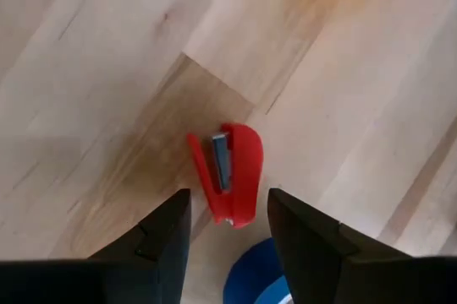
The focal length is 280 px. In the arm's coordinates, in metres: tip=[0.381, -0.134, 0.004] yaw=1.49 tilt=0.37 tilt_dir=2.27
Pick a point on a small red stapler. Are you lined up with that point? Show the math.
Small red stapler: pixel (229, 182)
Spot straight below the gripper: (232, 199)
Gap right in the picture ≈ -0.004 m
Gap up in the picture ≈ 0.009 m
Picture right, in the arm's axes = (cos(yaw), sin(yaw)) = (cos(1.49), sin(1.49)) = (0.081, 0.997)
Picture up, in the arm's axes = (-sin(yaw), cos(yaw)) = (-0.997, 0.081)
Move = gap right × picture right + gap up × picture up = -0.004 × (0.081, 0.997) + 0.009 × (-0.997, 0.081) = (-0.009, -0.003) m
Target = tip + move = (0.381, -0.134) + (-0.009, -0.003) = (0.372, -0.137) m
Distance to move = √((-0.009)² + (-0.003)²) = 0.009 m
Lined up (within 0.02 m)? 0.009 < 0.02, so yes
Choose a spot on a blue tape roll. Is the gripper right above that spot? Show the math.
Blue tape roll: pixel (257, 274)
Spot straight below the gripper: (232, 199)
Gap right in the picture ≈ 0.010 m
Gap up in the picture ≈ -0.031 m
Picture right, in the arm's axes = (cos(yaw), sin(yaw)) = (cos(1.49), sin(1.49)) = (0.081, 0.997)
Picture up, in the arm's axes = (-sin(yaw), cos(yaw)) = (-0.997, 0.081)
Move = gap right × picture right + gap up × picture up = 0.010 × (0.081, 0.997) + (-0.031) × (-0.997, 0.081) = (0.032, 0.007) m
Target = tip + move = (0.381, -0.134) + (0.032, 0.007) = (0.413, -0.127) m
Distance to move = √(0.032² + 0.007²) = 0.033 m
Lined up (within 0.02 m)? 0.033 ≥ 0.02, so no
